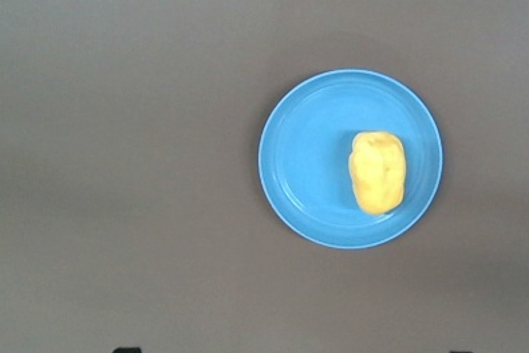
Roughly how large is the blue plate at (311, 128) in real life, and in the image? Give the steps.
True span: about 19.9 cm
Opposite edges: (259, 159), (442, 159)
Span in pixels = 442 - 259 = 183 px
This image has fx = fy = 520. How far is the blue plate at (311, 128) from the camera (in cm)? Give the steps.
Distance = focal length * true span / span in pixels = 520 * 19.9 / 183 = 56.5 cm
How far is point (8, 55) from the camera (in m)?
0.557
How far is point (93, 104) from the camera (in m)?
0.568
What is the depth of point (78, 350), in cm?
64.2
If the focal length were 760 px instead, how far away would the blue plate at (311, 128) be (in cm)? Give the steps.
Distance = focal length * true span / span in pixels = 760 * 19.9 / 183 = 82.6 cm
